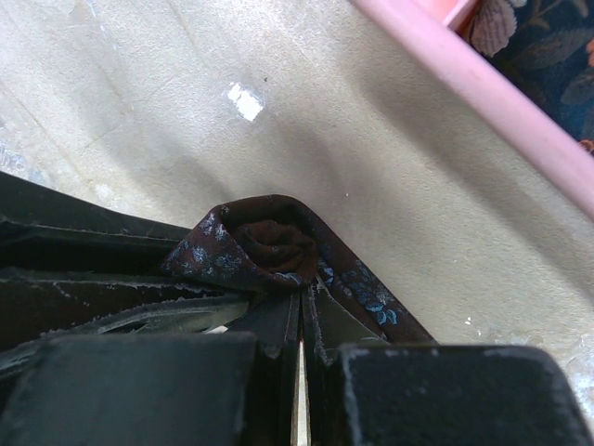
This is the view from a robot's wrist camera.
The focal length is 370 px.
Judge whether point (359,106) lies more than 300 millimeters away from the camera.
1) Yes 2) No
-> 2
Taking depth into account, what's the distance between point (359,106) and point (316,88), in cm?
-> 1.7 centimeters
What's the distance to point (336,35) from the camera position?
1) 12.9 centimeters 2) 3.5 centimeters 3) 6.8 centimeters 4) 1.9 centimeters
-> 1
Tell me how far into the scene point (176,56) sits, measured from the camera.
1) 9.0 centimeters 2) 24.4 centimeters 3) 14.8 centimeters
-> 3
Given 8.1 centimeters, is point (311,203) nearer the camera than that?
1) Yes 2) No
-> 2
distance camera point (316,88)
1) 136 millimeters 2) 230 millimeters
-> 1
